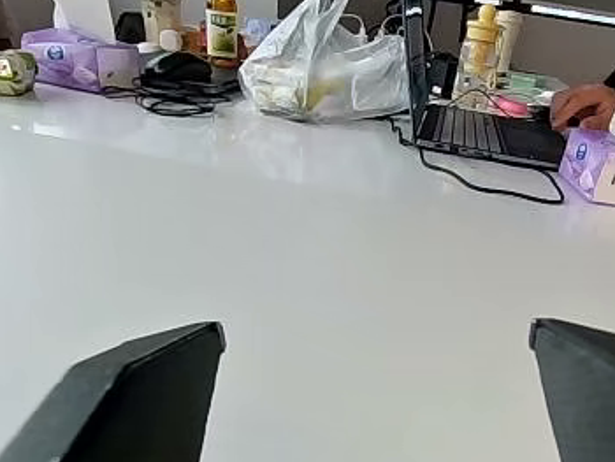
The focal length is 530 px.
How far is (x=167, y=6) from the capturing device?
49.98 inches

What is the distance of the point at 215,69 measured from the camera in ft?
3.442

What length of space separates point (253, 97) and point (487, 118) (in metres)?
0.408

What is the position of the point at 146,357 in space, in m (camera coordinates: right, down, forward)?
(-0.022, 0.018, 0.077)

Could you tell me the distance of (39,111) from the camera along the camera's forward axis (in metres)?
0.679

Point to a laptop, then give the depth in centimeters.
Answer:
(485, 132), 84.2 centimeters

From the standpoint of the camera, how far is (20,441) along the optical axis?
6.3cm

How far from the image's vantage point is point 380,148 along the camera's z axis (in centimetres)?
72.0

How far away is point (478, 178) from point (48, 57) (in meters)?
0.609

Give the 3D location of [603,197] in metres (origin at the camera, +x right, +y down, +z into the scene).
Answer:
(0.350, -0.042, 0.602)

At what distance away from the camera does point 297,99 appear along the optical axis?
82.7 cm

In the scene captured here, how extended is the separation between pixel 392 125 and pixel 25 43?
0.521 metres

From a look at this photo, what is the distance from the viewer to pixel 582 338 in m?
0.078

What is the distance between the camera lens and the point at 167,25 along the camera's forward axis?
50.45 inches

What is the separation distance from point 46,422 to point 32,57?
84.8 centimetres
